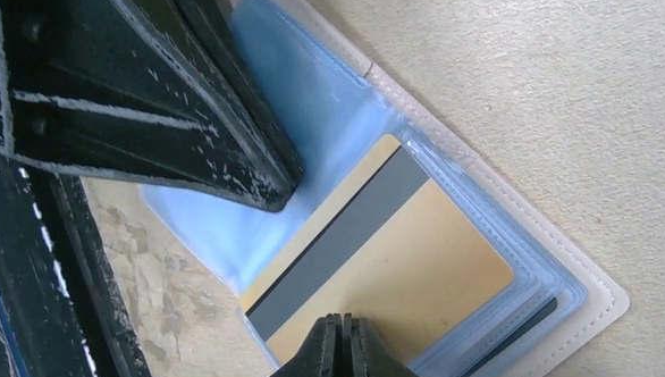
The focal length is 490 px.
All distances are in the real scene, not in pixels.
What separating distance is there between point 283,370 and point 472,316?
0.07 metres

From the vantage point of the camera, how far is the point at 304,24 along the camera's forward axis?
16.8cm

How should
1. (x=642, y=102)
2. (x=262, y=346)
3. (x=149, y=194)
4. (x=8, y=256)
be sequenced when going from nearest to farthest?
(x=642, y=102)
(x=262, y=346)
(x=149, y=194)
(x=8, y=256)

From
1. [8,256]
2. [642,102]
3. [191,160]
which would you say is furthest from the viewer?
[8,256]

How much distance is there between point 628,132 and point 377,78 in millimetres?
72

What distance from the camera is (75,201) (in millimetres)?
243

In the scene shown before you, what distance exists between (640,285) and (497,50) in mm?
76

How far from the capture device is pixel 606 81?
12.8cm

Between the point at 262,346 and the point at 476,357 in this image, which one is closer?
the point at 476,357

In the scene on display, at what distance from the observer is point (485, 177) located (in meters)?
0.14

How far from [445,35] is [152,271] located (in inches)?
6.26

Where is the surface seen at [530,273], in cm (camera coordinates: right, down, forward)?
(5.6, 2.4, 13.5)

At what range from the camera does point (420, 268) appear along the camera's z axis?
145mm

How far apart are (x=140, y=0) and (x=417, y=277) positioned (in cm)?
10.3

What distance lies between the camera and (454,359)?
5.72 inches

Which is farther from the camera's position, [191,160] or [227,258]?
[227,258]

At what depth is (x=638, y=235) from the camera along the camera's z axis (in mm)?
127

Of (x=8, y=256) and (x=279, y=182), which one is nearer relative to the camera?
(x=279, y=182)

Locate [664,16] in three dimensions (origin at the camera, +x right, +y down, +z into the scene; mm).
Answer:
(82, -42, 120)

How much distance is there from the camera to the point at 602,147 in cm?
13.0

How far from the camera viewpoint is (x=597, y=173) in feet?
0.43

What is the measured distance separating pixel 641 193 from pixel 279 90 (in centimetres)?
11.1

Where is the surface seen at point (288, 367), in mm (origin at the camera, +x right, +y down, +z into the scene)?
(-9, 36, 96)
